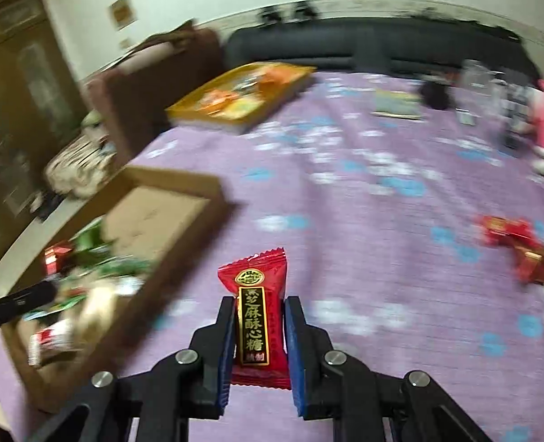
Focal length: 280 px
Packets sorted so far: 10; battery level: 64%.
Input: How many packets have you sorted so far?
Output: 10 packets
Input: What's the depth to the box at [171, 192]?
Output: 35.6 cm
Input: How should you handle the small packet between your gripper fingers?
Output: Grip it gently, without crushing it.
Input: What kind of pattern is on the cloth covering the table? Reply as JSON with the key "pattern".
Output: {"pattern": "floral"}
Input: Compare the surface at [359, 337] with the yellow tray at [239, 97]: which one is closer to the camera?
Output: the surface at [359, 337]
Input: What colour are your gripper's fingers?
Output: Your gripper's fingers are black.
